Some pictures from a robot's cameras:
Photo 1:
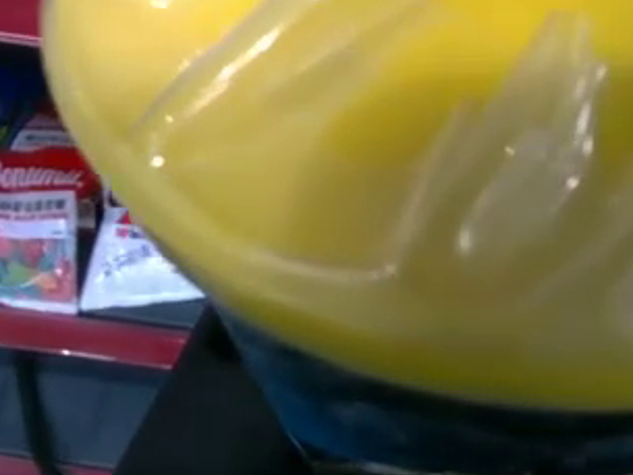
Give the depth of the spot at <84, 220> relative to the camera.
71.8 centimetres
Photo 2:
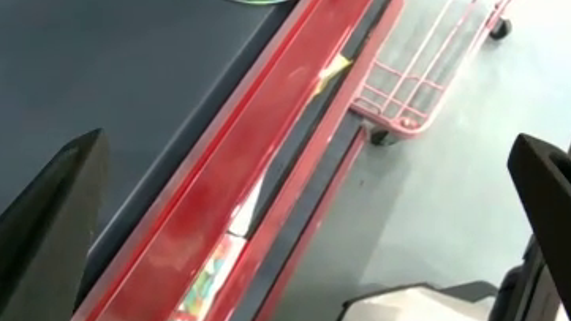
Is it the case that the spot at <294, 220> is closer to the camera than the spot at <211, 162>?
No
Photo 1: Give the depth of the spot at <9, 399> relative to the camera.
107.8 centimetres
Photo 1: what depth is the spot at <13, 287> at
70.3 centimetres
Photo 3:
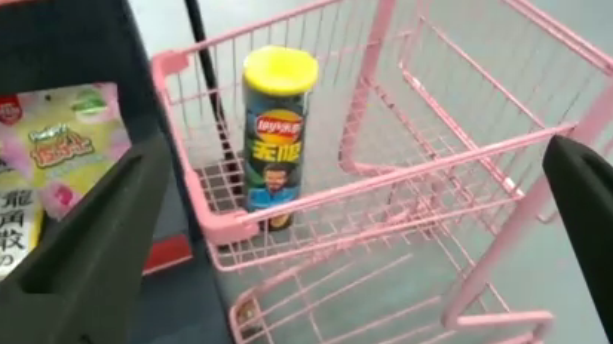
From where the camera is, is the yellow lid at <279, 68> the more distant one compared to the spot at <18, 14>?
No
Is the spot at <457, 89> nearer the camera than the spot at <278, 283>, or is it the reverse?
The spot at <278, 283>
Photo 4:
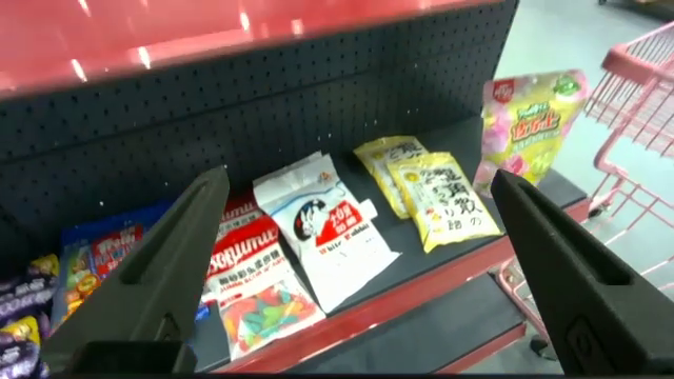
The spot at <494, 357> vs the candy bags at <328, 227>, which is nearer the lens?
The candy bags at <328, 227>
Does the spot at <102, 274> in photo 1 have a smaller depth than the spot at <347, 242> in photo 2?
Yes
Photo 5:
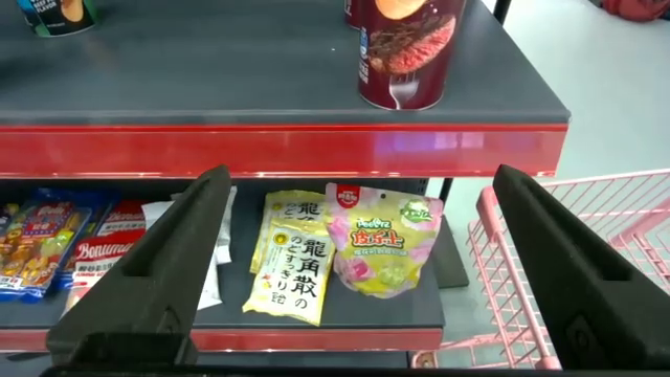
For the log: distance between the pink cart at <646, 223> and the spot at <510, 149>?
50.1 centimetres
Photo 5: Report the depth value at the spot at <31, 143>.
25.4 centimetres
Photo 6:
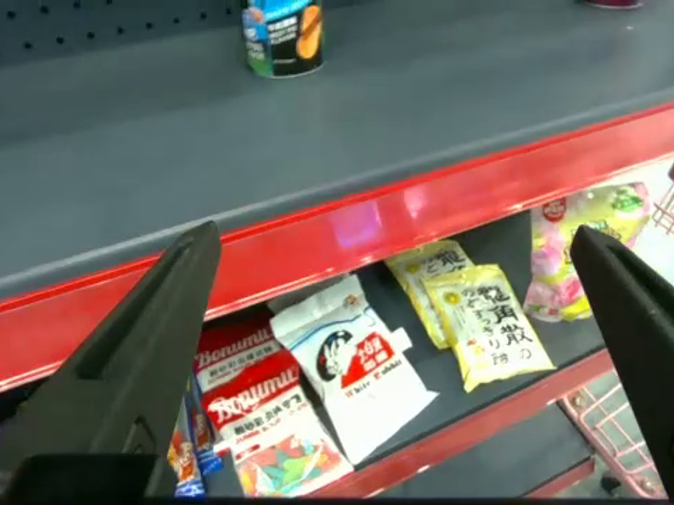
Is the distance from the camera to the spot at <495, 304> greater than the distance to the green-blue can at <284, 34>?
Yes
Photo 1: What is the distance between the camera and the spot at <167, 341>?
69.8 centimetres
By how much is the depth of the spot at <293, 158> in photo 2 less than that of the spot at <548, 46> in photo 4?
180.4 centimetres
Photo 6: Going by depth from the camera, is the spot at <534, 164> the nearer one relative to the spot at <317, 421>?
Yes
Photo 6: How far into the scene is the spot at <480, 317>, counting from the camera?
65.7 centimetres
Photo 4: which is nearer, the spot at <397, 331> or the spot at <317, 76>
The spot at <317, 76>
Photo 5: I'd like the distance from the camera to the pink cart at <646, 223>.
56.6 centimetres
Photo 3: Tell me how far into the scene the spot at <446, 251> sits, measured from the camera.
123.8 centimetres
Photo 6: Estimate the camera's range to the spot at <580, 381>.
64.6 centimetres
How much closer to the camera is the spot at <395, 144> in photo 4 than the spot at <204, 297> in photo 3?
38.8 centimetres
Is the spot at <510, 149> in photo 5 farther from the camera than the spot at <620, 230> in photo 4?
No
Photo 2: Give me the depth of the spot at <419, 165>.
138.1 centimetres
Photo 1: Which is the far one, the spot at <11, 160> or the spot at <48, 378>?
The spot at <48, 378>
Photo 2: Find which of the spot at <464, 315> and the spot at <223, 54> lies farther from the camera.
The spot at <464, 315>
